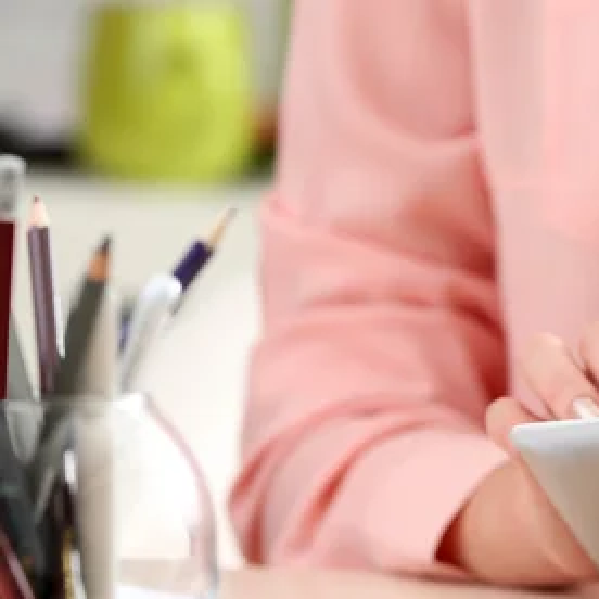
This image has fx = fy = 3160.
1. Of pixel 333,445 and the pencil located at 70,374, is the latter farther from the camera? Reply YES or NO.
NO
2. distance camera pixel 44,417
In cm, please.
82.1 centimeters
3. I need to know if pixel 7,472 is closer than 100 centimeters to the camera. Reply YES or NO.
YES
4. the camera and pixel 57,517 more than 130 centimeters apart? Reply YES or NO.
NO
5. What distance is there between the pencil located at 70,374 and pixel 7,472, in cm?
3.1 centimeters
